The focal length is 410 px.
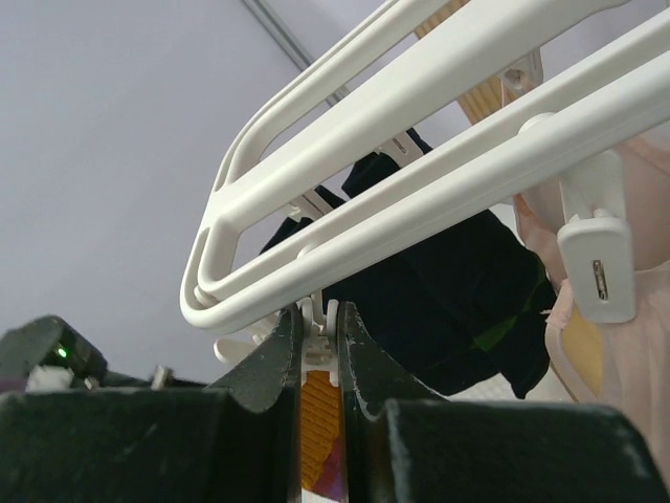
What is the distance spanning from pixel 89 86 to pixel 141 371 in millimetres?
568

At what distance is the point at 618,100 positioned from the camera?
0.292 ft

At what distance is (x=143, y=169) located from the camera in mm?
779

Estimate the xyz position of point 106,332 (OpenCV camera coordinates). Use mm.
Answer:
(-466, 158, 829)

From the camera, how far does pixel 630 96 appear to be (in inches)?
3.45

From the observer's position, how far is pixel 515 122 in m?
0.107

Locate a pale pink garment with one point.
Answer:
(618, 367)

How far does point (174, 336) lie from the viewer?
0.891 m

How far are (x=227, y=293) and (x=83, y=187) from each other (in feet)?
2.406

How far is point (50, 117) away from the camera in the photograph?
69.7cm

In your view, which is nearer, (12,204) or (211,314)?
(211,314)

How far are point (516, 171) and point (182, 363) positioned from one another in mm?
934

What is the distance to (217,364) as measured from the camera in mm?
947

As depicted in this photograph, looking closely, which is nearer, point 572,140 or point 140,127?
point 572,140

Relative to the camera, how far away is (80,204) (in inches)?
29.49

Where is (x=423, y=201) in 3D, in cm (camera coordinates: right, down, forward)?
(2.4, -1.4, 11.2)

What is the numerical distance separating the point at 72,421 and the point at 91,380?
33.5 centimetres

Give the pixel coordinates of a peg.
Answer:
[319,332]

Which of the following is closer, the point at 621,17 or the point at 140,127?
the point at 621,17
